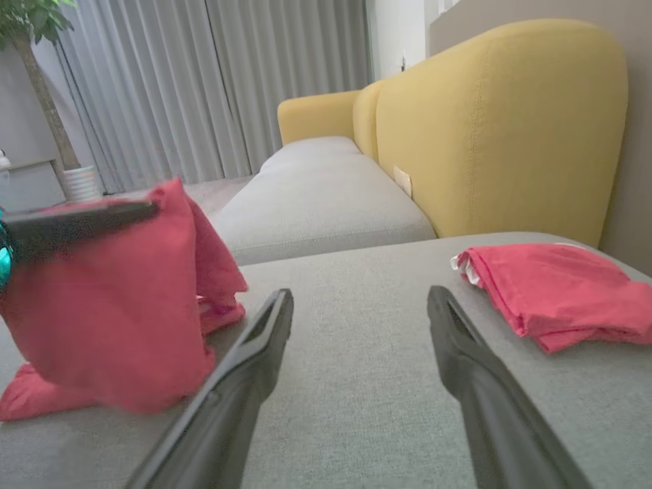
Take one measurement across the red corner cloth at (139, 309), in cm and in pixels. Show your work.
Physical size ~ 20.8 cm
Edges: (13, 379), (232, 258)
Size in the image = sqrt((232 - 13)**2 + (379 - 258)**2) = 250 px
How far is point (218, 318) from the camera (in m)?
0.30
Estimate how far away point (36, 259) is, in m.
0.19
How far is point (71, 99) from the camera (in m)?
3.30
